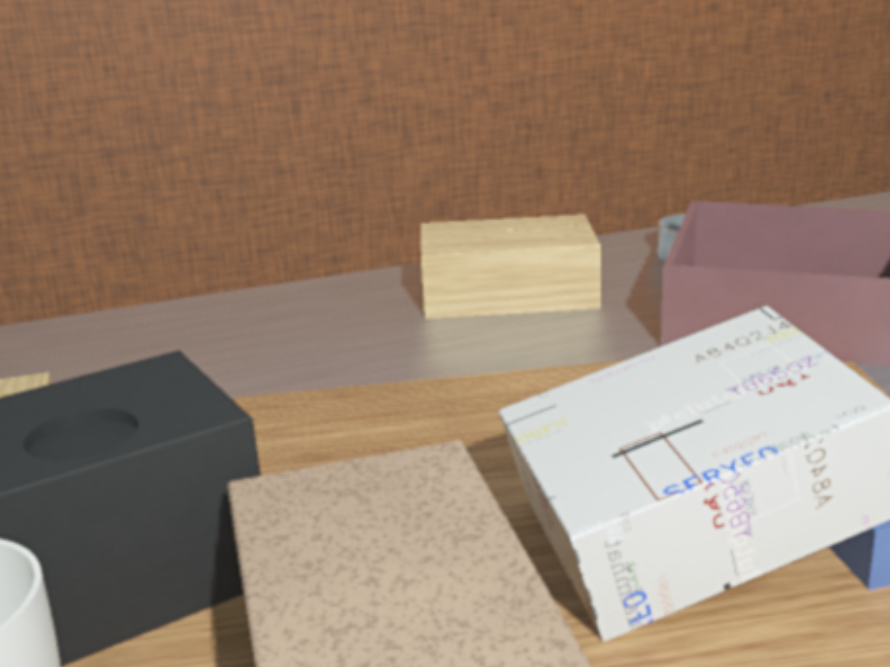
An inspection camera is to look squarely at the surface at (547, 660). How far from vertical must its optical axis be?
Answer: about 0 deg
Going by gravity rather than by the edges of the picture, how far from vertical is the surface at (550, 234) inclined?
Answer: about 90 deg
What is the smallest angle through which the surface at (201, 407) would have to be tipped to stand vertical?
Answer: about 90 deg
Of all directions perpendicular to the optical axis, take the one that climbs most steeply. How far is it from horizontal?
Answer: about 67 deg
